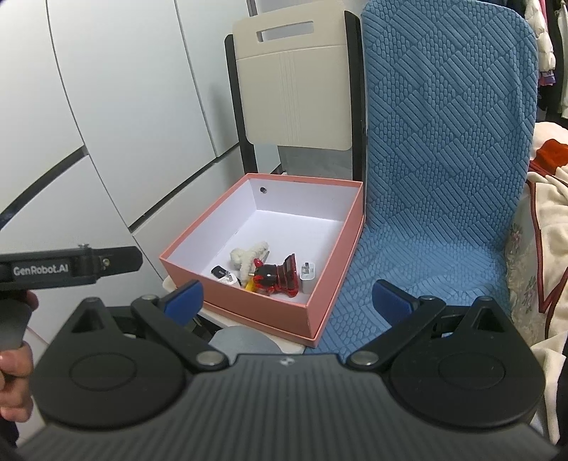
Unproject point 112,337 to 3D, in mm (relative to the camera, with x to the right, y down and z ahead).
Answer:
(-49, 32, 55)

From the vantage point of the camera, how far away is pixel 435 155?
44.9cm

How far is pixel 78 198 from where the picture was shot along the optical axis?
16.95 inches

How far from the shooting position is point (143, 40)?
0.456m

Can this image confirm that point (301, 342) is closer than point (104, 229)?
Yes

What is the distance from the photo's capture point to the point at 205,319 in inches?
19.64

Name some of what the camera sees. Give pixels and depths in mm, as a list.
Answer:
- pink box [231,209]: 643 mm

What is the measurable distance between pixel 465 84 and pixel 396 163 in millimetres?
224

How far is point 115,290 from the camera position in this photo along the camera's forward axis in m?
0.542

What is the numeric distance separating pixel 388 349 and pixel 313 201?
0.581 metres

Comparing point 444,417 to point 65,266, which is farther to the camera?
point 65,266

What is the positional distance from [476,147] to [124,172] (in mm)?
758

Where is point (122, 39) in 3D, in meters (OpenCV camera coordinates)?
(-0.384, -0.421, 0.407)

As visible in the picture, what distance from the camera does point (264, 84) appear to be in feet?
1.883

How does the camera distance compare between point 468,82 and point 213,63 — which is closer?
point 468,82

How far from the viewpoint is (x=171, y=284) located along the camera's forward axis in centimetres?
54.8

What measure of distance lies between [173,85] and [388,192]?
0.599 m

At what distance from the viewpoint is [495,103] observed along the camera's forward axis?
1.100 ft
